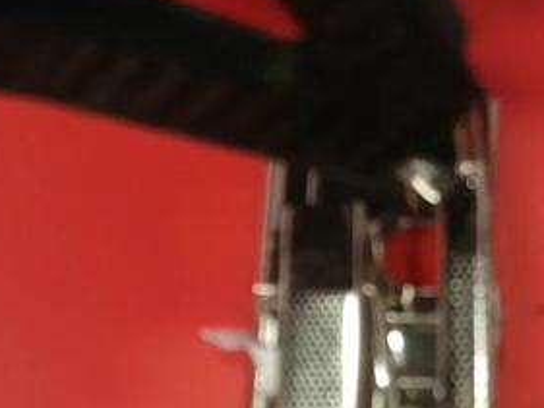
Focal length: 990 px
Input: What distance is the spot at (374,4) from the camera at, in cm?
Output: 7.3 cm
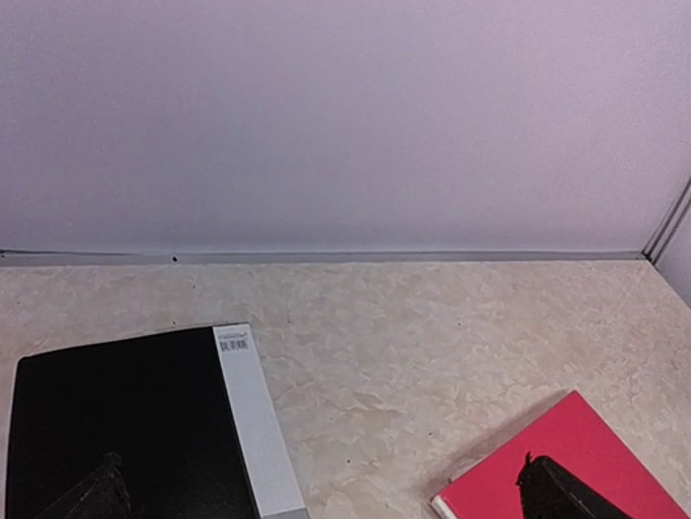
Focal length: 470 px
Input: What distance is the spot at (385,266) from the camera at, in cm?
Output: 59.0 cm
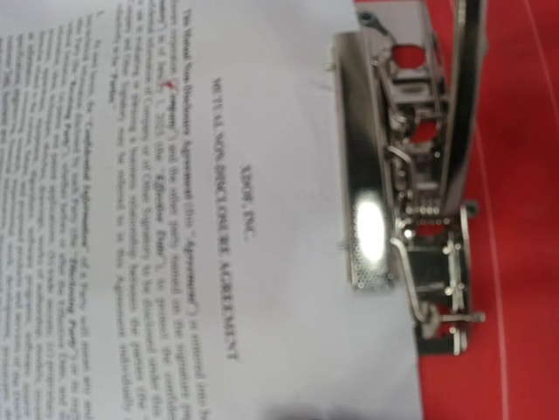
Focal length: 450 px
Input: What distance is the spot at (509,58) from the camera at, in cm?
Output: 10.7 cm
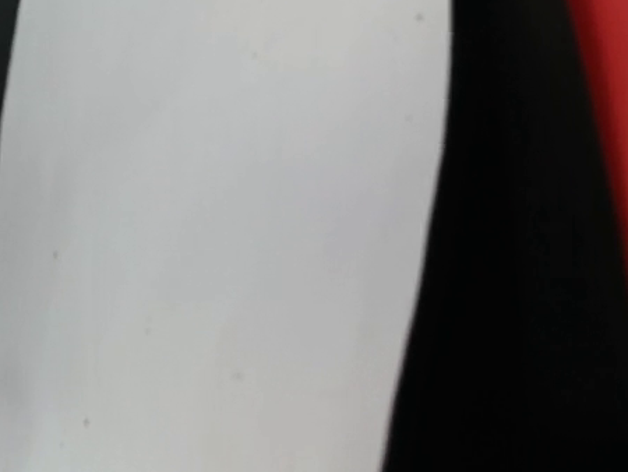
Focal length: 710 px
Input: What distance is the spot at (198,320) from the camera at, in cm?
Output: 17.1 cm
